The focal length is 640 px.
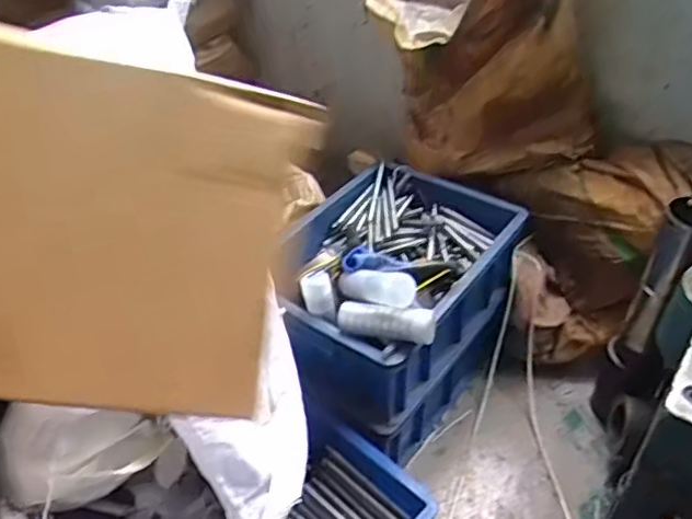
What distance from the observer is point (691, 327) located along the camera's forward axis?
67.3 centimetres

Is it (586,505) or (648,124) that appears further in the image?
(648,124)

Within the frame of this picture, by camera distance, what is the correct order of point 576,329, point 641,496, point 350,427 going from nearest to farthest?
1. point 641,496
2. point 350,427
3. point 576,329

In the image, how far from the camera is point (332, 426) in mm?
932

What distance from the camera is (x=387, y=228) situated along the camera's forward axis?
3.589ft

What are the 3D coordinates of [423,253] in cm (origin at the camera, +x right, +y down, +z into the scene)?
(12.9, -1.0, 108.3)

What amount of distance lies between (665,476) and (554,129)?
0.698 m

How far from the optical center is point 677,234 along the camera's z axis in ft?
2.796

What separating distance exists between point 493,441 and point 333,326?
39.9 centimetres

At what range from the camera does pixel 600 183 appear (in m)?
1.123

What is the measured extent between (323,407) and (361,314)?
174 millimetres

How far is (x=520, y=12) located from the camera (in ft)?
3.485

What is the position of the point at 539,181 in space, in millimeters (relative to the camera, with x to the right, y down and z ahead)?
(351, -142, 1176)

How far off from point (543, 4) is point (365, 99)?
1.843ft

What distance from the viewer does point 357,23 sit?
143.1 centimetres

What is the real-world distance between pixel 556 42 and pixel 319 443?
2.473 feet

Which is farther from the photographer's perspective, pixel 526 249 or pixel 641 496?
pixel 526 249

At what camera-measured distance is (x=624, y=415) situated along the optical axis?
0.960 meters

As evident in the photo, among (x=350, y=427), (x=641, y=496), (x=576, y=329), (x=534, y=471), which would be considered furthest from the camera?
(x=576, y=329)

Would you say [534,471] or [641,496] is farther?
[534,471]

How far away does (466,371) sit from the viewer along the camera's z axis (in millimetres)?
1124

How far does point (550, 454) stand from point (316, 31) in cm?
104.0

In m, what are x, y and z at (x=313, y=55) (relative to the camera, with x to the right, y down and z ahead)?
(-0.078, -0.491, 1.545)
